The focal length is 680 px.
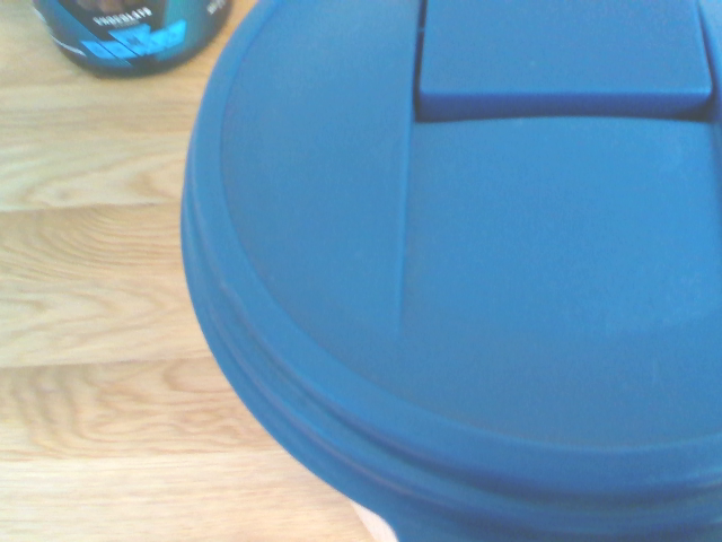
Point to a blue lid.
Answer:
(474, 260)

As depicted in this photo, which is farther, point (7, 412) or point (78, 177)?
point (78, 177)

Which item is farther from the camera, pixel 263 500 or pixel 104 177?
pixel 104 177

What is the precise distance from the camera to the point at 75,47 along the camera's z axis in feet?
1.413

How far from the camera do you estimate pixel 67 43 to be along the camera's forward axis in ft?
1.410

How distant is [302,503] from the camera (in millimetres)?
319

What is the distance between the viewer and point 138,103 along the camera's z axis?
0.444 metres

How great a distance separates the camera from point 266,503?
0.320 m

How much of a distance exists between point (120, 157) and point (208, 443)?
191mm

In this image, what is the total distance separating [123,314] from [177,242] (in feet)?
0.165

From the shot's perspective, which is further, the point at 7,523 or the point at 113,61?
the point at 113,61

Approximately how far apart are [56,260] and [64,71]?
14.6 cm

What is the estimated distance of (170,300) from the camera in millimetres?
374

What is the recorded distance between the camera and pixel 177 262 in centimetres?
38.4

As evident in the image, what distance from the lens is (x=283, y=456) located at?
32.9 centimetres

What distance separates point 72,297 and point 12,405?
0.063m

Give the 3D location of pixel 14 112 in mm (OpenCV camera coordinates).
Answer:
(-225, -98, 446)

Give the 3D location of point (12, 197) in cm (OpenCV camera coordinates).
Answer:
(-20.9, -4.1, 41.3)
